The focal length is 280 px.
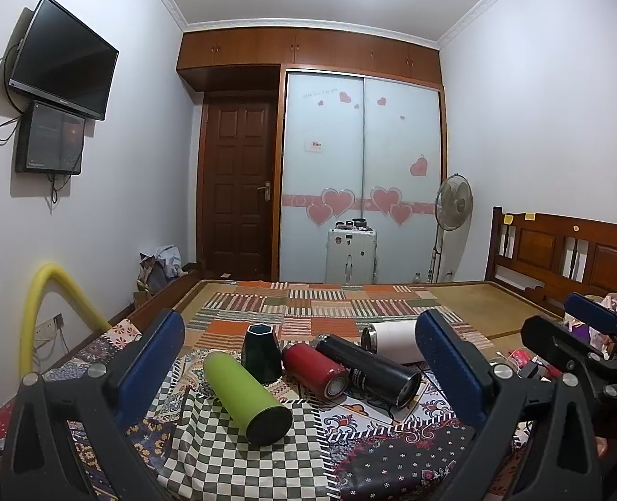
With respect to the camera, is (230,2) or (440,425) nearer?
(440,425)

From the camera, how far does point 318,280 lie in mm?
2447

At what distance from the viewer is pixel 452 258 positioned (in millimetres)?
2227

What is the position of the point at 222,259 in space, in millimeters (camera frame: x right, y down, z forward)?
(-931, 100, 2951)

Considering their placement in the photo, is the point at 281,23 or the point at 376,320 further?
the point at 281,23

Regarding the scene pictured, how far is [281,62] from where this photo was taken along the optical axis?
6.668 feet

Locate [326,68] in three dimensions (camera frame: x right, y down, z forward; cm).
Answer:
(16.9, -158.9, 206.6)

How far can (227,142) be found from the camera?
8.952ft

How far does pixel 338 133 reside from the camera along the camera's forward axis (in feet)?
7.311

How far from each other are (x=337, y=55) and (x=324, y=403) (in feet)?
8.491

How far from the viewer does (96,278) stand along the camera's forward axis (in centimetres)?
125.9

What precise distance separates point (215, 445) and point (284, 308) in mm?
951

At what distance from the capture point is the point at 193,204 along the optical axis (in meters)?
2.831

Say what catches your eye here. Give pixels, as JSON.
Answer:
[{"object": "patchwork cloth", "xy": [391, 475]}]

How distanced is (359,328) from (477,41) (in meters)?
2.271

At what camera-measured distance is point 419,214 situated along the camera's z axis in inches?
93.38

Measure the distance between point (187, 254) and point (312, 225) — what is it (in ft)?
4.856

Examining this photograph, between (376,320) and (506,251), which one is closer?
(376,320)
